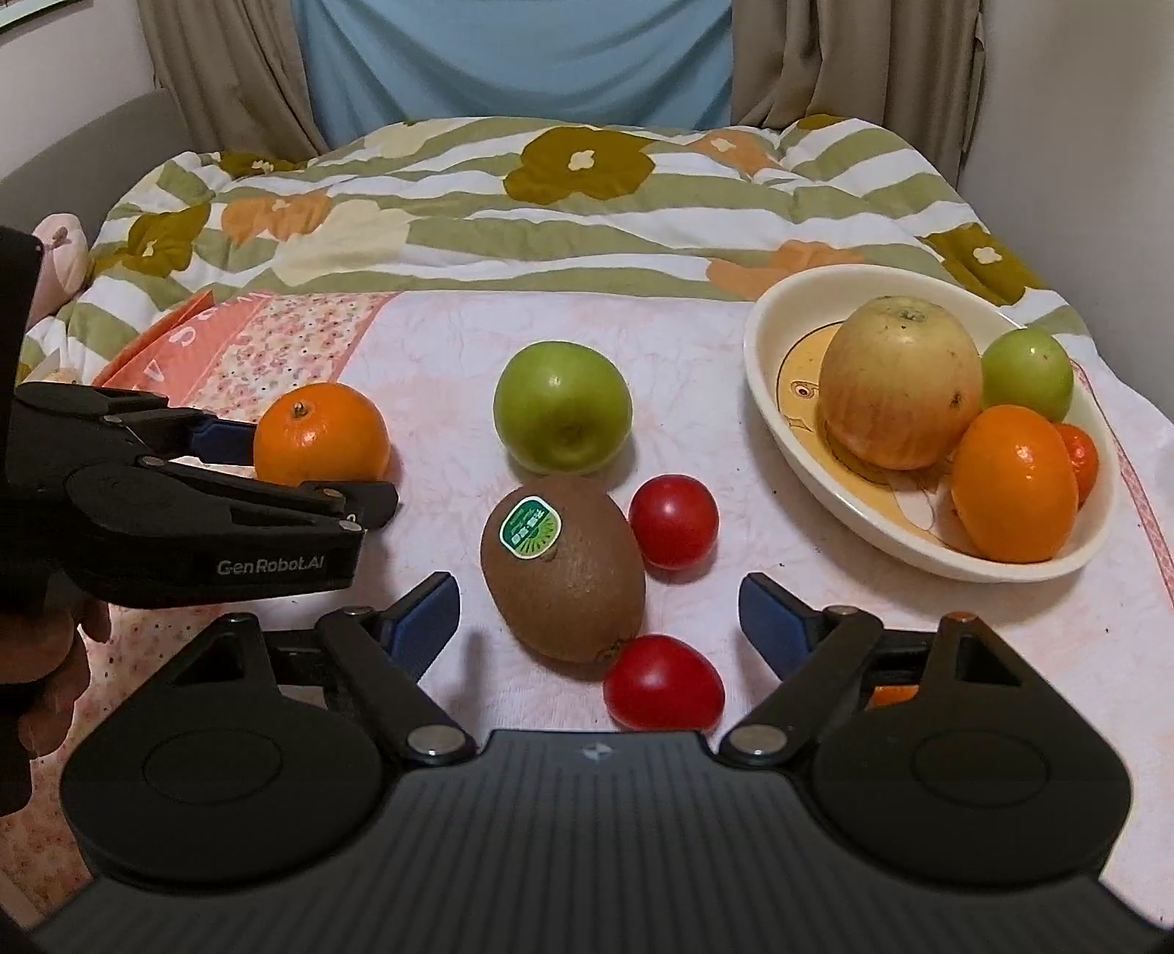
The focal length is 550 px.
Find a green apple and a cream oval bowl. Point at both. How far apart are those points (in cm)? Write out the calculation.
Green apple: at (560, 398), depth ~ 19.2 cm
Cream oval bowl: at (813, 299), depth ~ 26.6 cm
Offset in the image plane ~ 14.2 cm
Depth offset = 26.6 - 19.2 = 7.4 cm
Total distance = sqrt(offset in the image plane**2 + depth offset**2) = sqrt(14.2**2 + 7.4**2) = 16.0 cm
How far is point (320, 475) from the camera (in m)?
0.188
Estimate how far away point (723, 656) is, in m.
0.170
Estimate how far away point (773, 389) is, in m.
0.235
